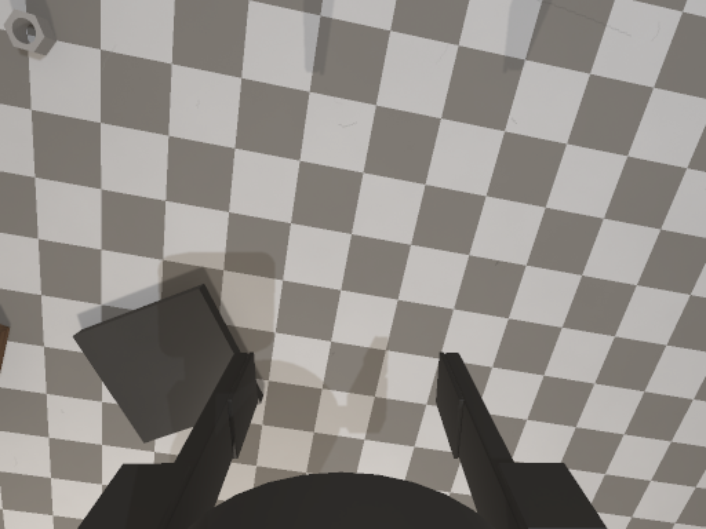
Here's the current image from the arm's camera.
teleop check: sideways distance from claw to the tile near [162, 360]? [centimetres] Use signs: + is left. +11.2
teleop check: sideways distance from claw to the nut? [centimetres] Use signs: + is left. +15.7
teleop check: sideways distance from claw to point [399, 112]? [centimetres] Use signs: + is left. -2.7
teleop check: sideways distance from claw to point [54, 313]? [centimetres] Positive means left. +17.7
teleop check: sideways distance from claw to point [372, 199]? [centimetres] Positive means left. -1.4
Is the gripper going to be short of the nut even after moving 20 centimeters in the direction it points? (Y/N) N
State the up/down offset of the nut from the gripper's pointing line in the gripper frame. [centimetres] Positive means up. +13.6
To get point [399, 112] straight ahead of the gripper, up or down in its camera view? up
